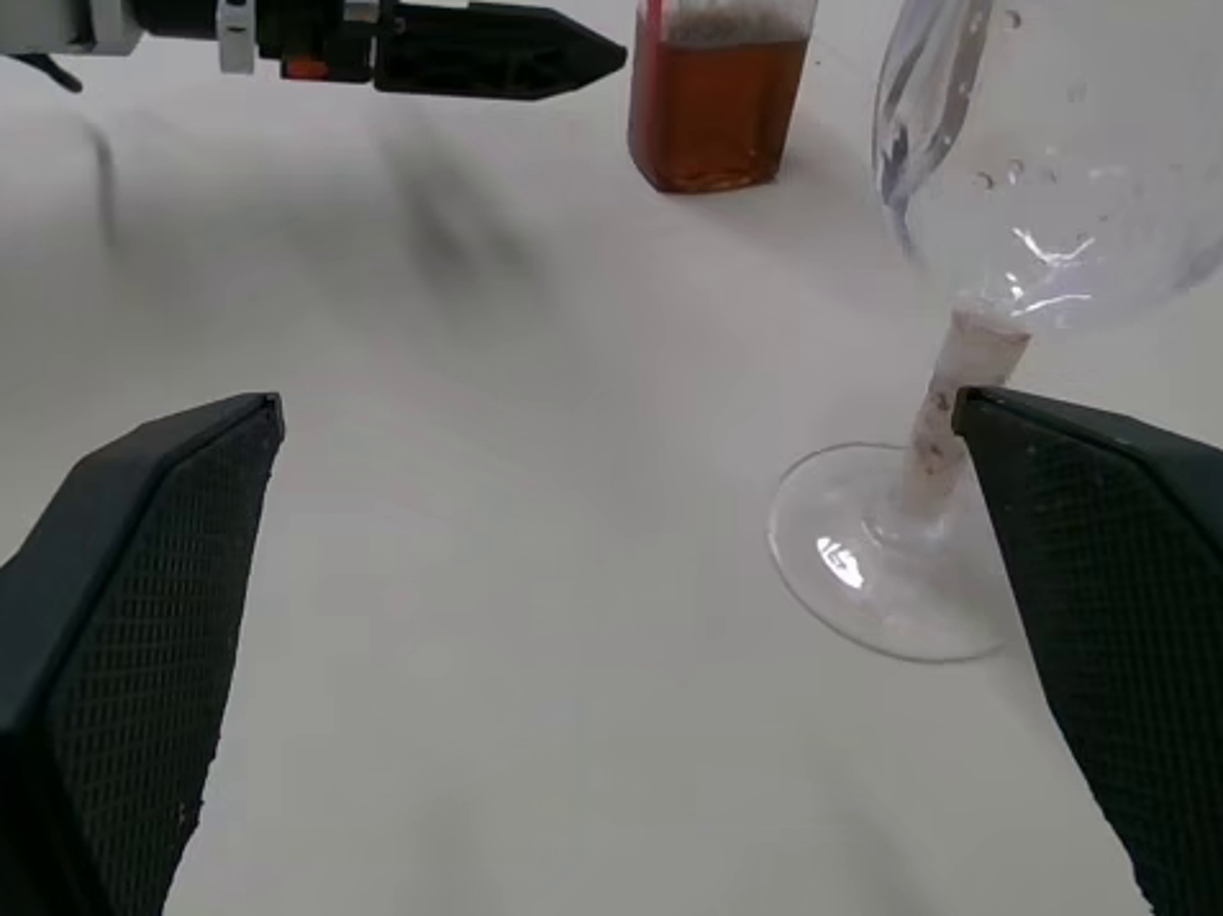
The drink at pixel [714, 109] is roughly 0.057 m across.
